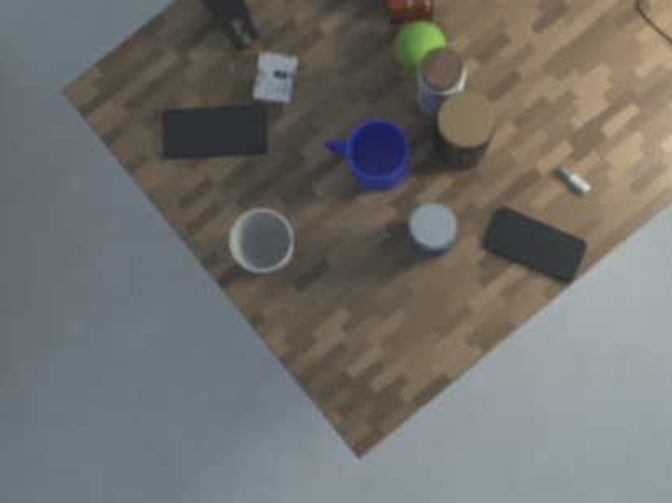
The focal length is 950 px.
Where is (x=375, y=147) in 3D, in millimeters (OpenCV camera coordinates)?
(59, -155, 1436)

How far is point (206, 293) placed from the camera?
223.0 centimetres

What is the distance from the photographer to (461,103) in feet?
4.239

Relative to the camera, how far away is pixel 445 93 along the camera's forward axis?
1314 mm

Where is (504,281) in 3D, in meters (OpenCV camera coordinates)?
(0.250, 0.045, 1.401)

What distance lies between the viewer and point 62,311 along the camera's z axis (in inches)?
88.56

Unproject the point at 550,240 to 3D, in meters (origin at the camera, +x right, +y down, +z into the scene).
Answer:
(0.317, -0.016, 1.395)

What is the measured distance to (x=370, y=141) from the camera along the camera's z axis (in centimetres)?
143.8

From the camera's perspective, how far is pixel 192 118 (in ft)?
4.783

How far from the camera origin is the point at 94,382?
2224 millimetres

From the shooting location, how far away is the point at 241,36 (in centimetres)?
142.7

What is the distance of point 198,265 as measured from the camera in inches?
88.15
